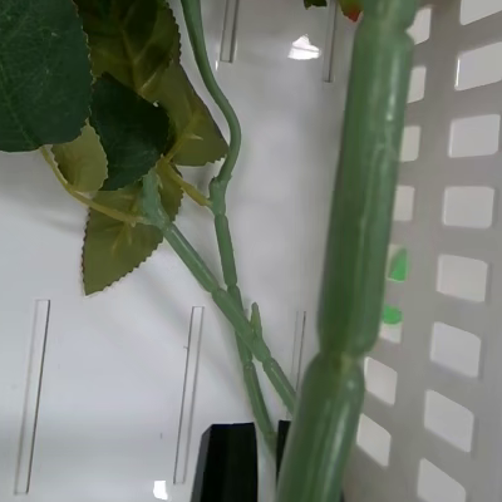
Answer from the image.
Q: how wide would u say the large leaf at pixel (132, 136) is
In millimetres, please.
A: 23 mm
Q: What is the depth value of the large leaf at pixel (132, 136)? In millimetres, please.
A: 149 mm
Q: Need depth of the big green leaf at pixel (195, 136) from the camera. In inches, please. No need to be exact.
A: 6 in
